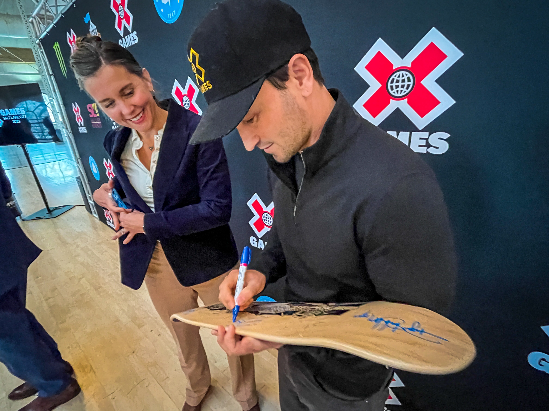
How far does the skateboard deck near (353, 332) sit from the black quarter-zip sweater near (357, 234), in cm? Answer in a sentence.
Measured point to point, the black quarter-zip sweater near (357, 234) and the skateboard deck near (353, 332) are 19.0 centimeters apart.

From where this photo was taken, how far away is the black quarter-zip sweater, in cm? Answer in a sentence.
Relative to the camera, the black quarter-zip sweater sits at a depth of 63.7 centimeters.

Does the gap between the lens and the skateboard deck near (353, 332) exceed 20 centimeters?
yes

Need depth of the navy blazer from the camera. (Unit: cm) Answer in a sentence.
The navy blazer sits 105.3 centimeters from the camera.

